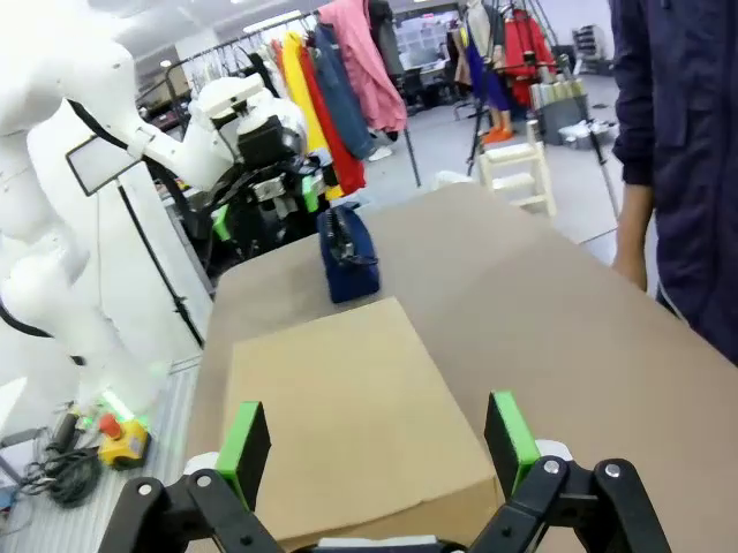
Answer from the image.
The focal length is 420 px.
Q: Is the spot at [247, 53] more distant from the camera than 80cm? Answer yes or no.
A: Yes
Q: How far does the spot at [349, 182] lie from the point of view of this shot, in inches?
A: Maybe 72in.
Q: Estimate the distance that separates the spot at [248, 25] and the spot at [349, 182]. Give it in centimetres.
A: I get 540cm.
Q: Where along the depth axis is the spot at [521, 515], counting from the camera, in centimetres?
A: I'd estimate 8cm.
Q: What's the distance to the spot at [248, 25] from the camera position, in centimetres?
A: I'd estimate 546cm.
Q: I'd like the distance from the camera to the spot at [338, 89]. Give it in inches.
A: It's 66in away.
